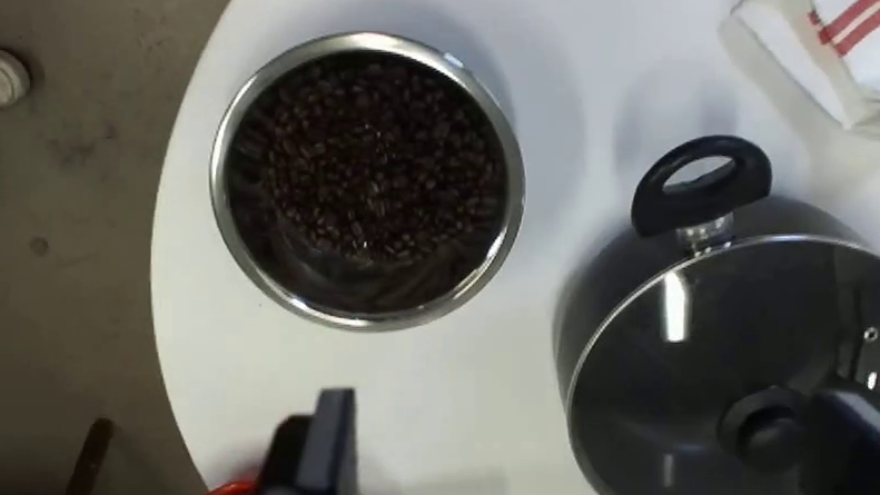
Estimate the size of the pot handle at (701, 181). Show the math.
Real span ≈ 8.1 cm
Endpoints: (633, 202), (768, 161)
Apparent span = √((768 - 633)² + (202 - 161)²) = 141 px
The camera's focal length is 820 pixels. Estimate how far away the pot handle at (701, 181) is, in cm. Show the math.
Depth = focal length · real span / apparent span = 820 · 8.1 / 141 = 47.1 cm
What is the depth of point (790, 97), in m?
0.56
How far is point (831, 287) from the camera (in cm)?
53.6
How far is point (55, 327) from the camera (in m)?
1.63
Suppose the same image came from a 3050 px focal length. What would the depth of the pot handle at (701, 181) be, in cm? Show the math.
Depth = focal length · real span / apparent span = 3050 · 8.1 / 141 = 175.2 cm
